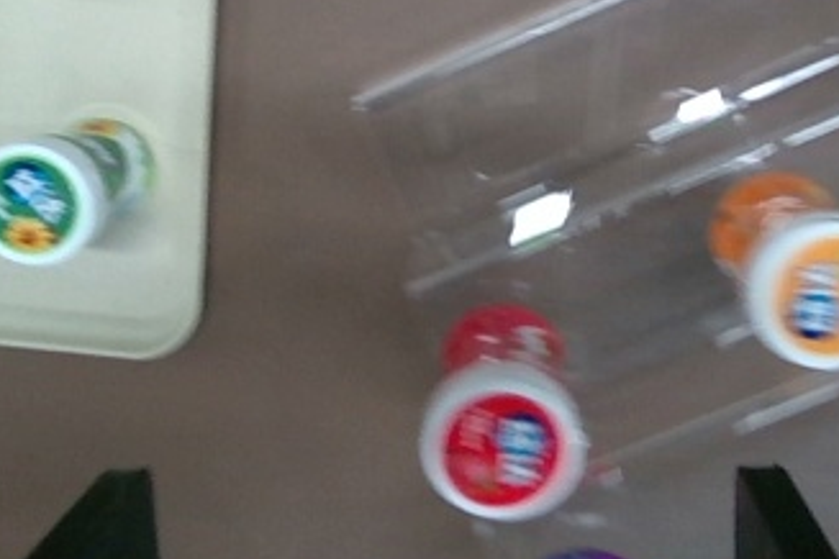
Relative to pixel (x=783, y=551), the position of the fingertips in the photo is higher.
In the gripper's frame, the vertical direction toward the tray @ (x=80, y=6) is up.
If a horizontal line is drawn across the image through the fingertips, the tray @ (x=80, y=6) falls above it.
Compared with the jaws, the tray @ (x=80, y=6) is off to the left.
